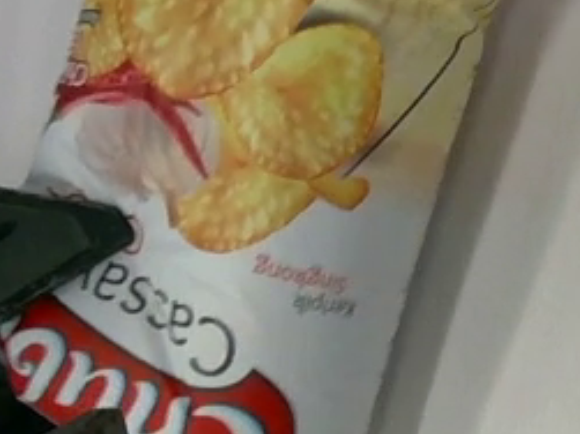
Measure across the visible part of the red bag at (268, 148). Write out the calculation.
True size ≈ 12.5 cm
Opposite edges: (61, 82), (433, 202)
Size in pixels = √((433 - 61)² + (202 - 82)²) = 391 px
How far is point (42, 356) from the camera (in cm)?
29.8
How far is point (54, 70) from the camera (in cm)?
53.5
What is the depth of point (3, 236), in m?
0.281
